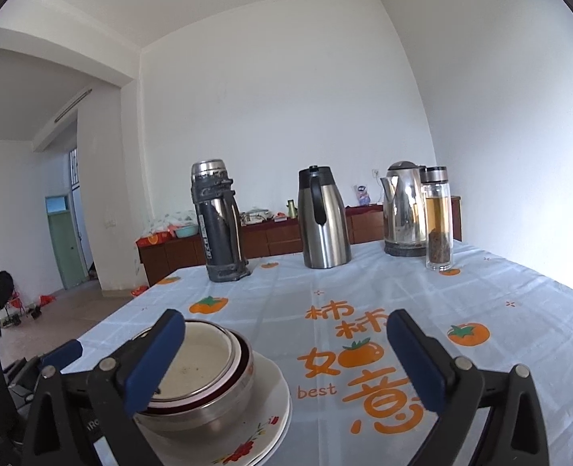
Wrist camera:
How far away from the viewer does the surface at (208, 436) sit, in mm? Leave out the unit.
133
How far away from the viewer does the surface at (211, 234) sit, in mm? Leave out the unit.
628
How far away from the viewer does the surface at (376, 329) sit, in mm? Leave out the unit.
305
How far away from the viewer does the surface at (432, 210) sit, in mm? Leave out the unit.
448
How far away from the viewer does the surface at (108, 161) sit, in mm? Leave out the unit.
2821
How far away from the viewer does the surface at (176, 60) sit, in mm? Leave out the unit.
2554
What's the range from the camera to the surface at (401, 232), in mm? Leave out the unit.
601
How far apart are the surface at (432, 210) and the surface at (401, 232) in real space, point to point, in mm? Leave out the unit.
160
